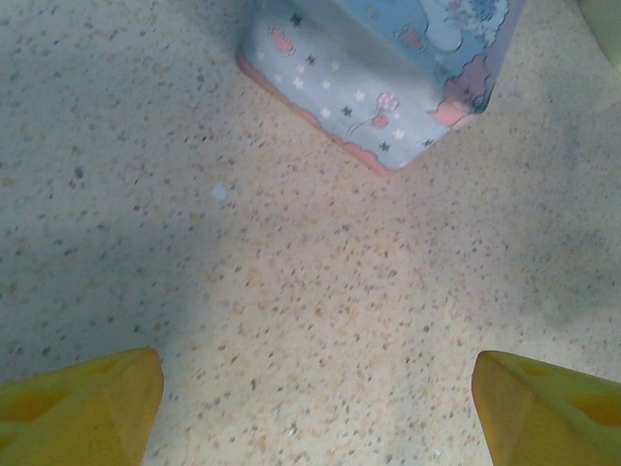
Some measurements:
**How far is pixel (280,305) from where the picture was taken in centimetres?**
around 18.7 cm

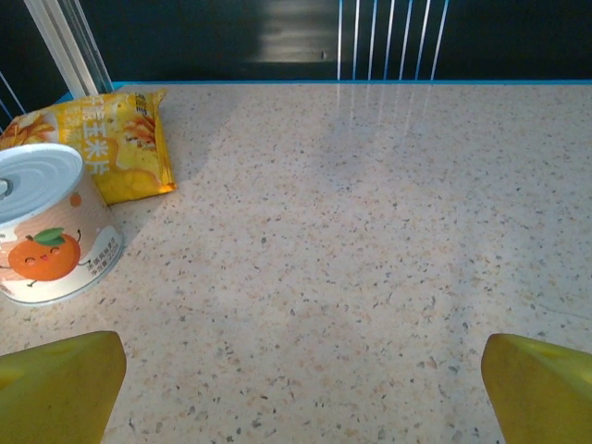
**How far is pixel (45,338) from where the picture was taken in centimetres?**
around 19.2 cm

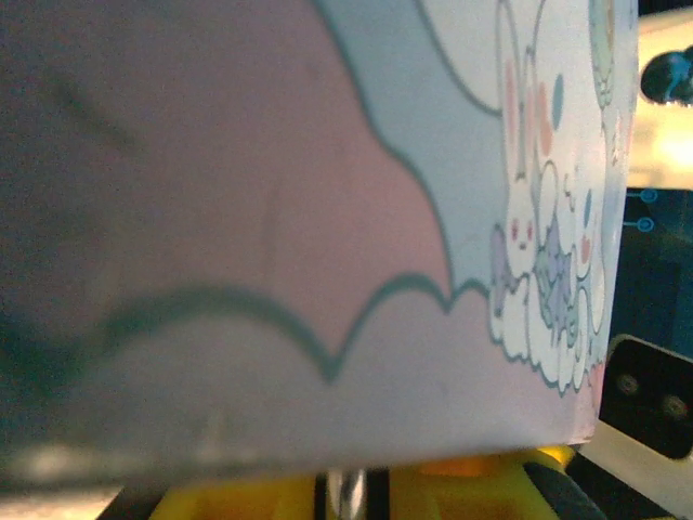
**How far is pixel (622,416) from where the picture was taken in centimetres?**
around 18.6 cm

